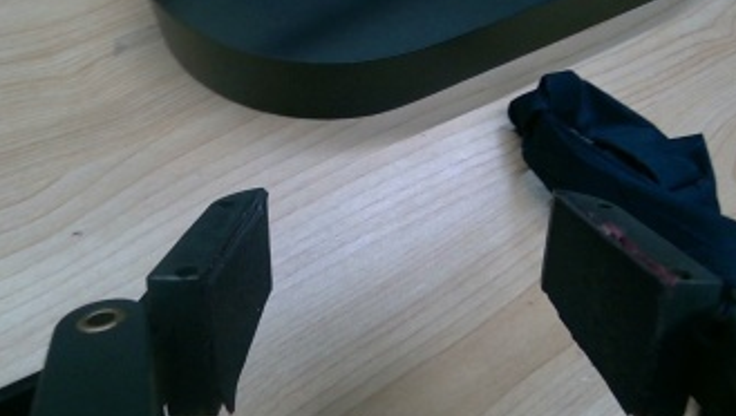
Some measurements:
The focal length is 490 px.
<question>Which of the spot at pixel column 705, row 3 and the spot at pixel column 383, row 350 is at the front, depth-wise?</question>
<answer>the spot at pixel column 383, row 350</answer>
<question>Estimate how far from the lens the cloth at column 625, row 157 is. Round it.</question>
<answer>16 centimeters</answer>
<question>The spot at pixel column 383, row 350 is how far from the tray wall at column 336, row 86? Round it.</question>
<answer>9 centimeters</answer>
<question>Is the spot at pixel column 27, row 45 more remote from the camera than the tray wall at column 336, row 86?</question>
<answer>yes</answer>
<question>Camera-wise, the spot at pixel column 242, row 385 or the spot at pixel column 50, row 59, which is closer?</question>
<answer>the spot at pixel column 242, row 385</answer>
